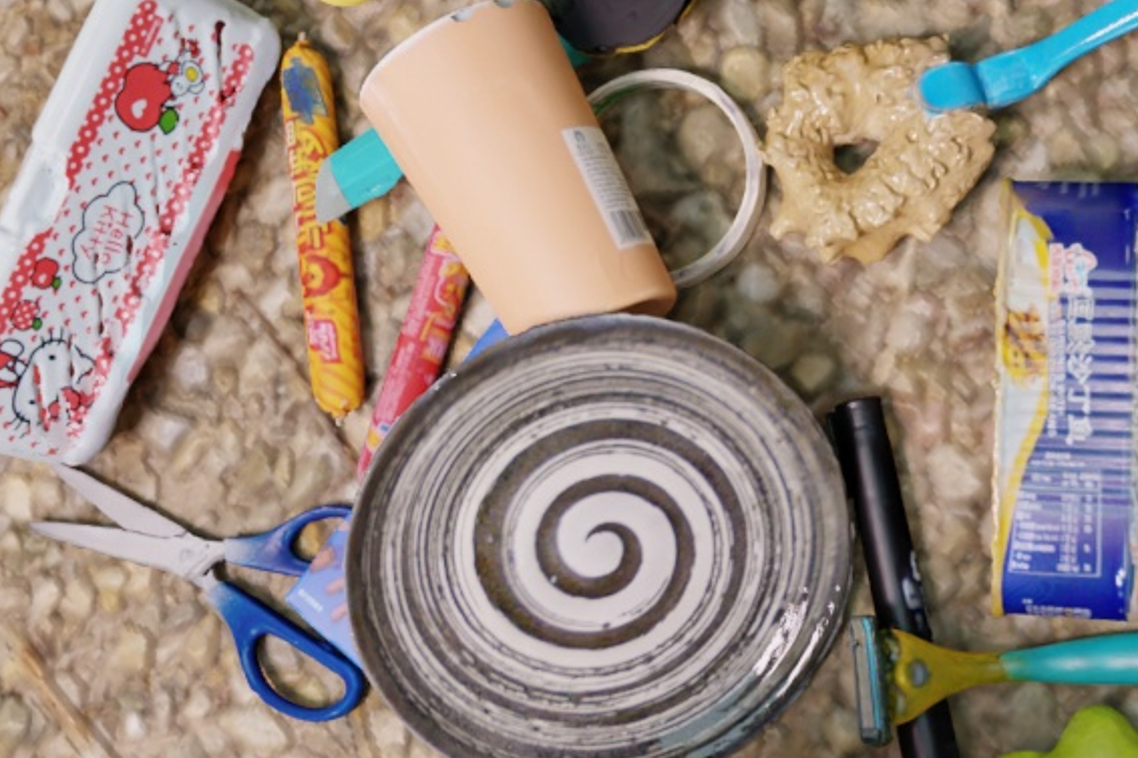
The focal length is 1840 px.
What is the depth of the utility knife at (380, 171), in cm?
73.2
